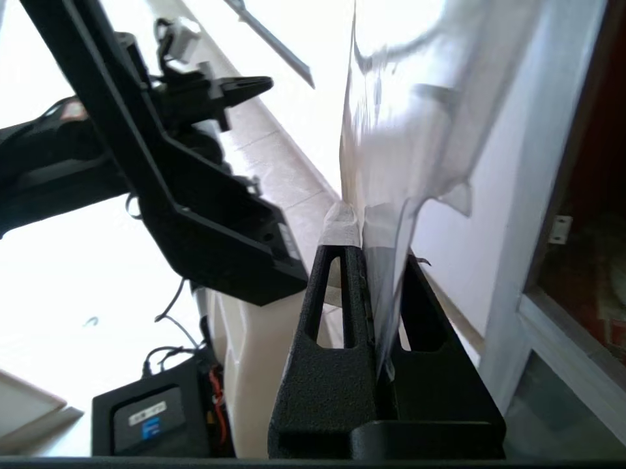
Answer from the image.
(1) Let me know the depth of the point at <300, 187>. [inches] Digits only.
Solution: 84.4
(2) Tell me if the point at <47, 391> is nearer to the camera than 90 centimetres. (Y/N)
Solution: N.
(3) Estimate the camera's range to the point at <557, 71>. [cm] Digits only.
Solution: 27.0
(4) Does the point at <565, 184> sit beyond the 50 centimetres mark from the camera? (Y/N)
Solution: N.
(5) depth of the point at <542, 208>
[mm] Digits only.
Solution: 351
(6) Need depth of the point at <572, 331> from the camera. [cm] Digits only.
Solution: 42.0
